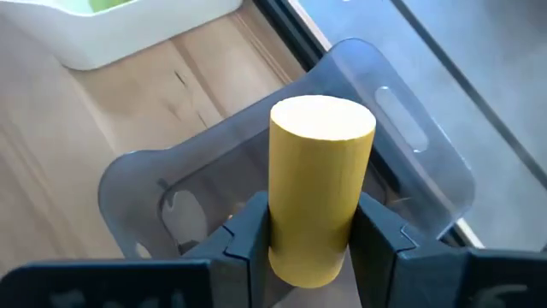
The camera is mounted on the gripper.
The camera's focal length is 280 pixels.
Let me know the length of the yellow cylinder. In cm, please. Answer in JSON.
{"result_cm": 6.4}

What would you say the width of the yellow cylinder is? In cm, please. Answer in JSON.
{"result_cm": 2.7}

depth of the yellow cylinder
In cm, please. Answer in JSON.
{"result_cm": 7.2}

